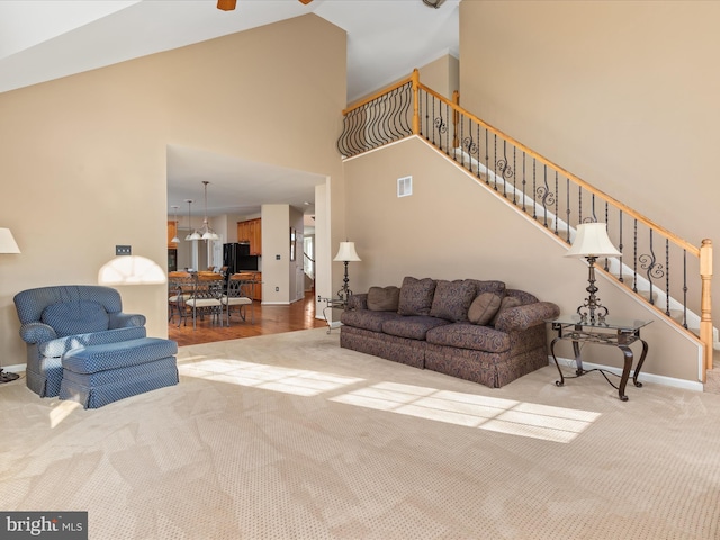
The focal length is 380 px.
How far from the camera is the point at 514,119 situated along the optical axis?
222 inches

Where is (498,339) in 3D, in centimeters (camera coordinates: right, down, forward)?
(125, 62, 342)

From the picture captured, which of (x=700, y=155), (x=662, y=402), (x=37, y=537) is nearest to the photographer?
(x=37, y=537)

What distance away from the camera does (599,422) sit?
2.64 m

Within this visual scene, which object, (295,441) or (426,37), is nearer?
(295,441)

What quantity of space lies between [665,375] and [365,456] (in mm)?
2978

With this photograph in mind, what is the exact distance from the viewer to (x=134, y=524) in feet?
5.27

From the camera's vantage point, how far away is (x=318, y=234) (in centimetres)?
749

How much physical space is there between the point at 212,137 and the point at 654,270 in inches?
228

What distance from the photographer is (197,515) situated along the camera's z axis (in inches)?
65.6

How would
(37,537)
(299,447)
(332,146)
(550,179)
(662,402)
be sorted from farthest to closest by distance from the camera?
1. (332,146)
2. (550,179)
3. (662,402)
4. (299,447)
5. (37,537)

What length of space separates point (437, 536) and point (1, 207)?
4.83 m

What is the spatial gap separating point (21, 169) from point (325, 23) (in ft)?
17.2

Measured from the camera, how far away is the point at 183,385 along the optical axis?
11.6 ft

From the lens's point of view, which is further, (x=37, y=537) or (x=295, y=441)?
(x=295, y=441)

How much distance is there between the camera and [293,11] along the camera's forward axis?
582cm

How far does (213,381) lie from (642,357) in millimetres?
3839

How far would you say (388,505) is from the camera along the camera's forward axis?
68.2 inches

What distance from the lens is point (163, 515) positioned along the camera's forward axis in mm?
1666

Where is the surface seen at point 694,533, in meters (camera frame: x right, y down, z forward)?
(1.36, 1.07, 1.54)

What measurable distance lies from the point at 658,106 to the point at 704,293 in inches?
90.8

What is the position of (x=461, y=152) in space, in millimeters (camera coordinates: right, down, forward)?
(1603, -1851, 5992)

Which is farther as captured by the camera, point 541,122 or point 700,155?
point 541,122
